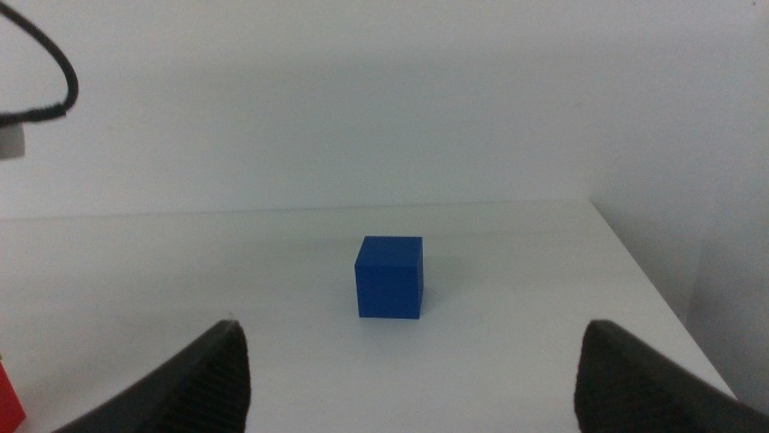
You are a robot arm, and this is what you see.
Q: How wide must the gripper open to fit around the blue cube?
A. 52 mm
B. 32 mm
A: A
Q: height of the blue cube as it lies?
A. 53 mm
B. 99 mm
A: A
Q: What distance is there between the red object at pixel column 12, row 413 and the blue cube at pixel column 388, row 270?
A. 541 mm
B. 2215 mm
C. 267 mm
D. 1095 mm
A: C
